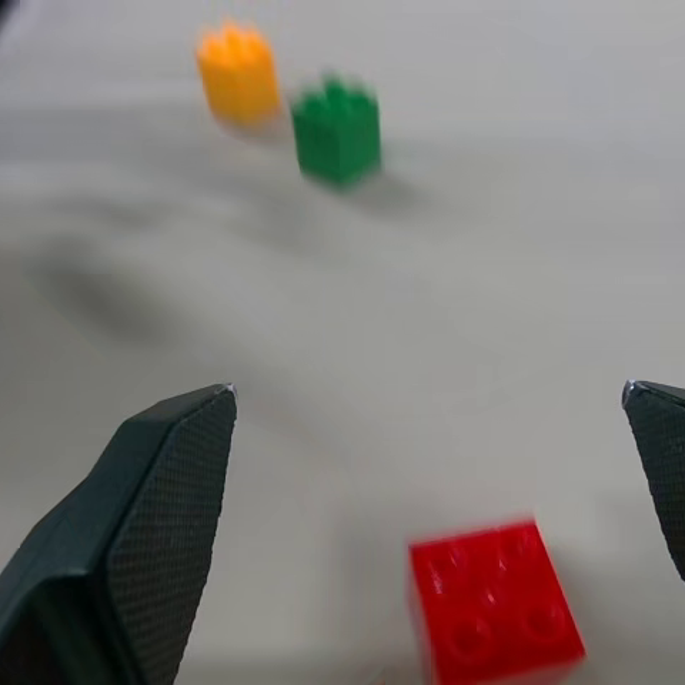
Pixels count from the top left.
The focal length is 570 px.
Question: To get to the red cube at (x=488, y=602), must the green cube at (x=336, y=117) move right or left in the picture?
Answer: right

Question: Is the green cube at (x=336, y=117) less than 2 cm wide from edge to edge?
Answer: no

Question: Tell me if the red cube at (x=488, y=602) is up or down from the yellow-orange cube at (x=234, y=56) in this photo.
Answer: down

